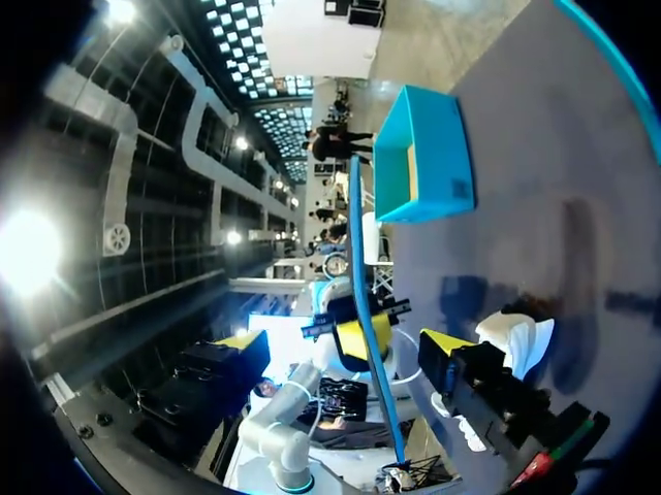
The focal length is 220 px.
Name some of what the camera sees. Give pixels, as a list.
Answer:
- insole (526,338)

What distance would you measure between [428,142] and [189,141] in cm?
606.3

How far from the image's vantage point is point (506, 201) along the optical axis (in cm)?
30.0

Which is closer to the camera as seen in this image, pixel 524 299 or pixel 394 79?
pixel 524 299

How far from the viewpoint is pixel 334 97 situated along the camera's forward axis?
551.8cm

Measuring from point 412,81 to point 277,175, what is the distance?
6.370 metres

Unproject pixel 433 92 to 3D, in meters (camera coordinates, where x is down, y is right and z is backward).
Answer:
(-0.387, 0.211, -0.383)

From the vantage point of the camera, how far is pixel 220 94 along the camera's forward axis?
446.6 cm

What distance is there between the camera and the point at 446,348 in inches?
3.18

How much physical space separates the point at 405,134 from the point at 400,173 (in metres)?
0.158

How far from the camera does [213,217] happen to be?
5610mm

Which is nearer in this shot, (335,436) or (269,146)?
(335,436)

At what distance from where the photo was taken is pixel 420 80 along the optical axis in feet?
6.193

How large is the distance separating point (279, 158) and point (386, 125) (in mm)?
7957

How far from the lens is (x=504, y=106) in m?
0.247

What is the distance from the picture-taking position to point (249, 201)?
704.1 cm

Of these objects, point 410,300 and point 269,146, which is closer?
point 410,300

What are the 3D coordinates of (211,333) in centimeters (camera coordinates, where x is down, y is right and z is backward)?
(238.4, -399.3, -528.1)
